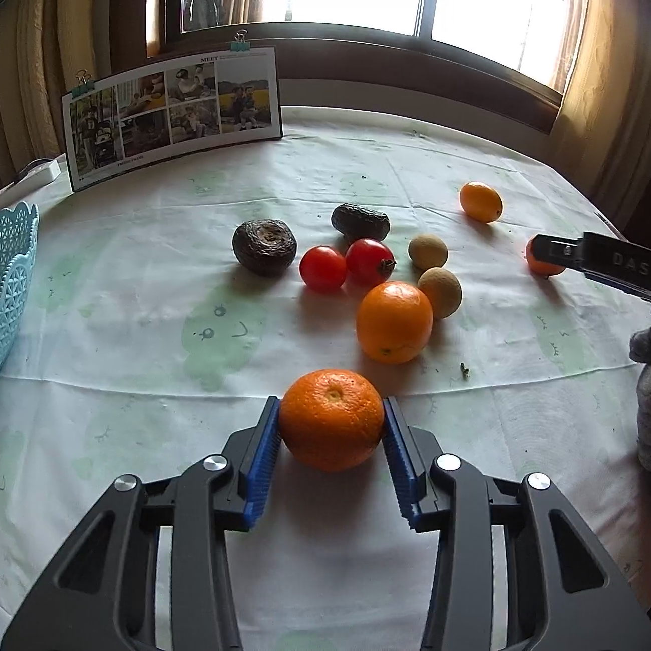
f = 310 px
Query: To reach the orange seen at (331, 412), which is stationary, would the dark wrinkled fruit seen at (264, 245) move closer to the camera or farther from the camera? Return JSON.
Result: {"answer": "closer"}
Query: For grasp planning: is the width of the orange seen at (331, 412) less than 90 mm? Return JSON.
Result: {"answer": true}
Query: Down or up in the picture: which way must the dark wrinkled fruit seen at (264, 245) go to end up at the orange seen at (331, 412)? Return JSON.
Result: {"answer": "down"}
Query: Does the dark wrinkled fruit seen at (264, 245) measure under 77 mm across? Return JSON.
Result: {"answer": true}
